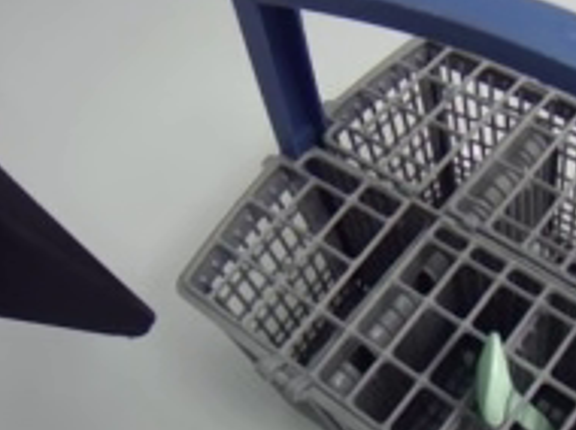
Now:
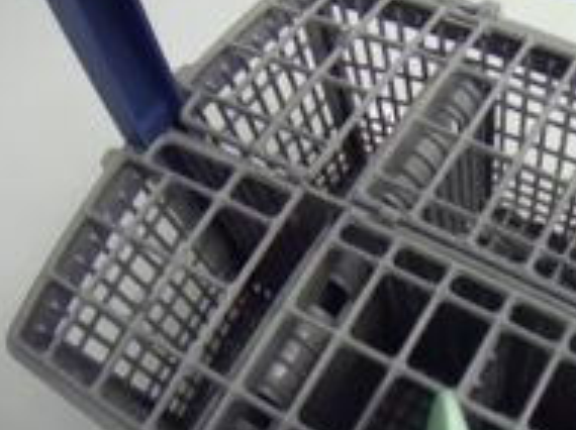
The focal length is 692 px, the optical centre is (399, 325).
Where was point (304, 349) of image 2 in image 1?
[402, 309]
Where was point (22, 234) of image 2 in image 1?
[158, 219]
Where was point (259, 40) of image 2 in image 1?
[384, 88]
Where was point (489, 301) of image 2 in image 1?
[532, 288]
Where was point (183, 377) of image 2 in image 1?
[311, 320]
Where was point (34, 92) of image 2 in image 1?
[175, 101]
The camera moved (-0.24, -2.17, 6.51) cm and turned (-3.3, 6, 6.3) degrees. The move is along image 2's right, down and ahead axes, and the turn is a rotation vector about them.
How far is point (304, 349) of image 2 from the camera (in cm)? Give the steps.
Same point in image 1: (402, 309)
Lens distortion: small
With the camera's turn undone = (402, 309) rotated by (3.3, -6, -6.3) degrees = (325, 273)
Disparity in y = 273 − 349 = -76 px
Pixels from centre = 273 − 325 = -52 px
Depth = (focal length × move down − pixels from centre × move ahead) / disparity = (692 × (-2.17) − (-52) × 6.51) / (-76) = (-1501.64 − (-338.52)) / (-76) = -1163.12 / (-76) = 15.3 cm
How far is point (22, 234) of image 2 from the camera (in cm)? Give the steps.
Same point in image 1: (158, 219)
Lens distortion: too large to triangulate
Estimated depth ≈ 31.7 cm
